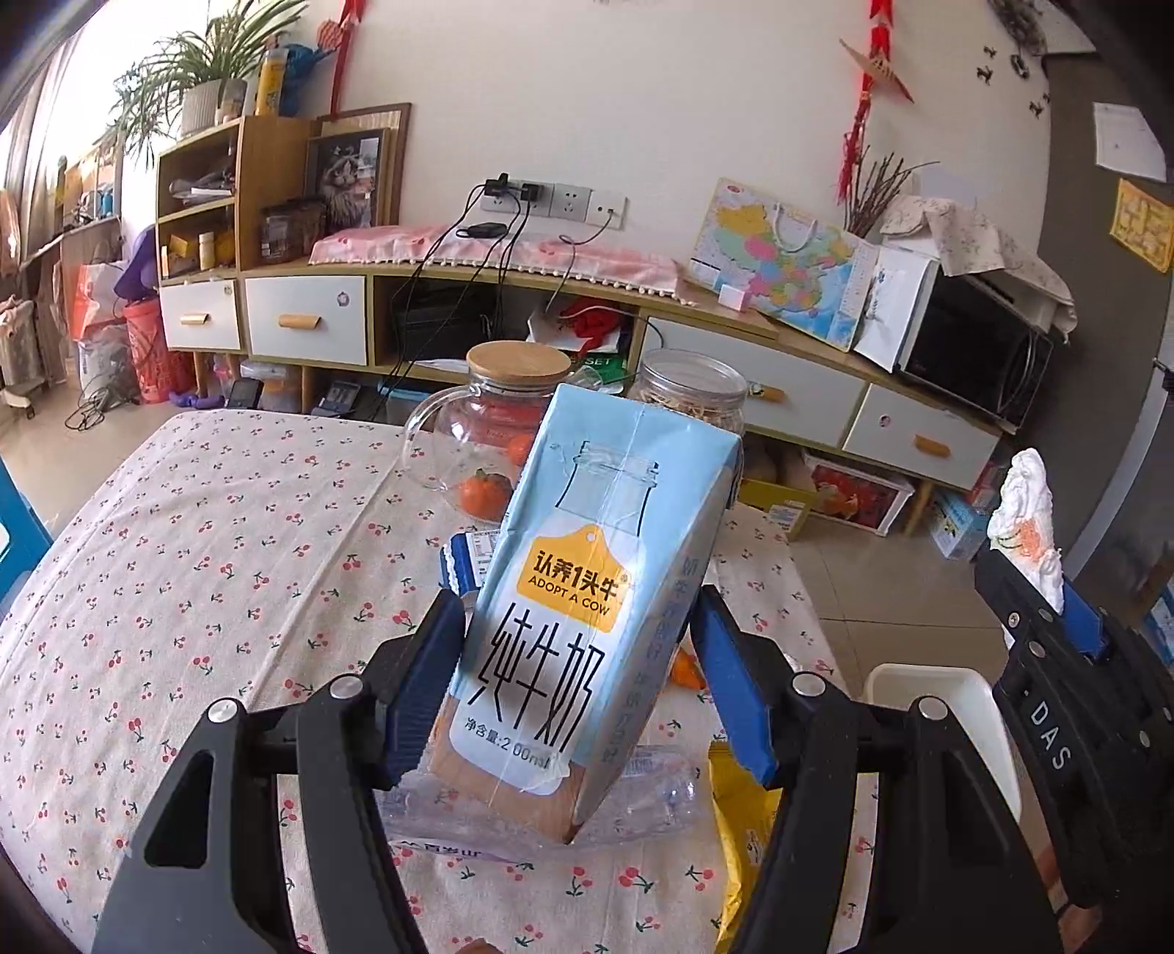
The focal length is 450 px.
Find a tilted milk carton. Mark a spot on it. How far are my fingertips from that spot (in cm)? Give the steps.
Where the fingertips would meet: pixel (577, 603), depth ≈ 13.1 cm
Tilted milk carton: pixel (588, 588), depth ≈ 10.1 cm
Forward = object depth − fingertip depth = 10.1 − 13.1 = -3.0 cm
Right of the fingertips ≈ 0.3 cm
Down from the fingertips ≈ -1.2 cm
Distance = √(forward² + right² + down²) = √((-3.0)² + 0.3² + (-1.2)²) = 3.2 cm
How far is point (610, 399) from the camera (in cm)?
11.1
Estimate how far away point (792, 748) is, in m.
0.06
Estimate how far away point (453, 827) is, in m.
0.16
